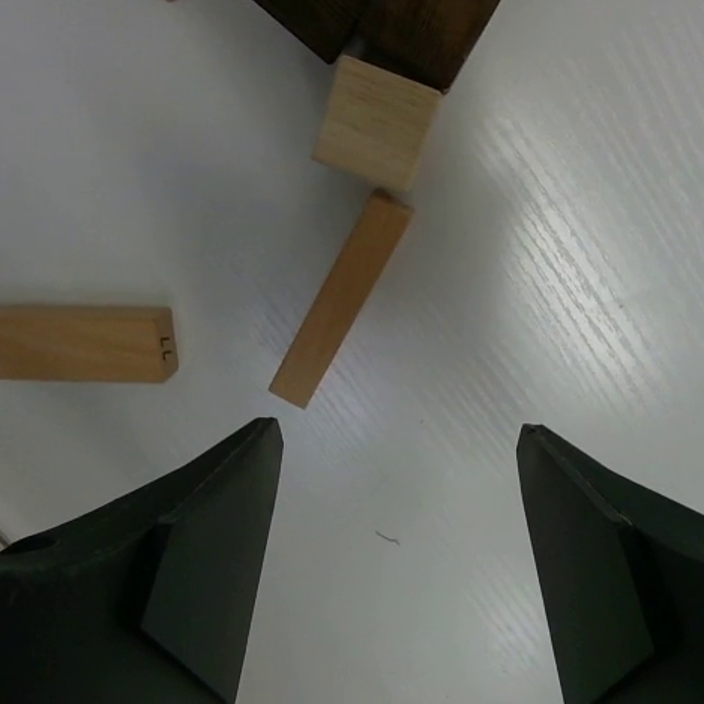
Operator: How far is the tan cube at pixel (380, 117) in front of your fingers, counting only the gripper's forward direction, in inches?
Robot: 2.9 inches.
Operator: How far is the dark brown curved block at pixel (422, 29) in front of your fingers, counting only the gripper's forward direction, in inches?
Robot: 3.4 inches.
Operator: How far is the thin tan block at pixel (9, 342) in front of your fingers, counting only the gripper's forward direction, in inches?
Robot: 2.3 inches.
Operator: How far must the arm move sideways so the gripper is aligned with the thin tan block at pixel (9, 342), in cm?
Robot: 13.8 centimeters left.
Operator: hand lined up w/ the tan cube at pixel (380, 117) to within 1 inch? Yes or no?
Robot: No.
